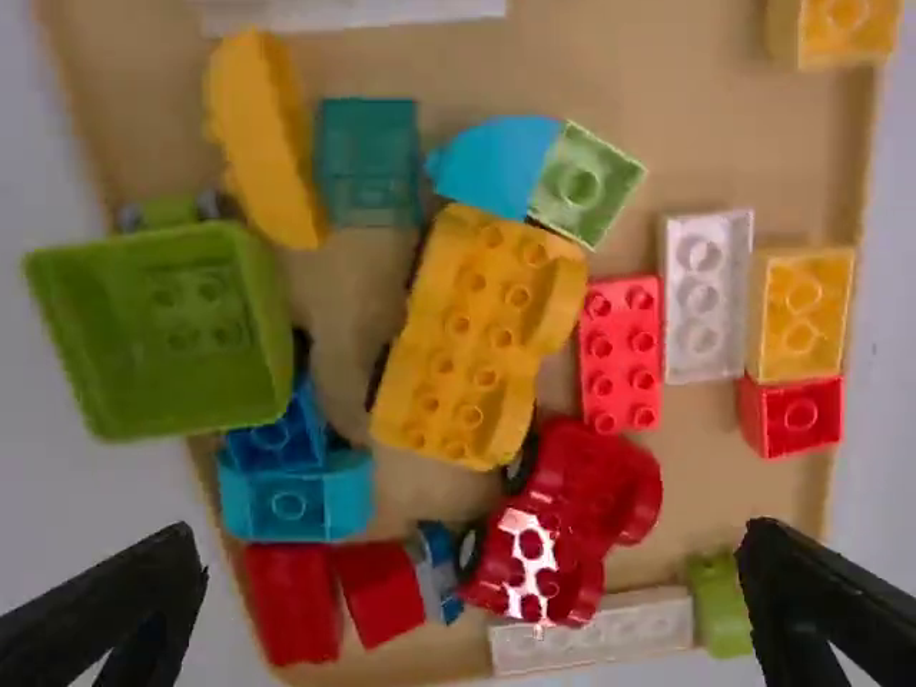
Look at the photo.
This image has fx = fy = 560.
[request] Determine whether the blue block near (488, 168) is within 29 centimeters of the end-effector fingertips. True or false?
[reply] true
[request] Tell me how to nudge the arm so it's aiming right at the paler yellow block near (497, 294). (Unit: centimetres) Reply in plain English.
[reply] Depth aside, aligning with the paler yellow block near (497, 294) needs a move of 0.9 centimeters right and 0.4 centimeters up.
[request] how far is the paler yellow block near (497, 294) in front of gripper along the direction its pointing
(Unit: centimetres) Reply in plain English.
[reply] To be level with the paler yellow block near (497, 294), the gripper must still advance 11.4 centimeters.
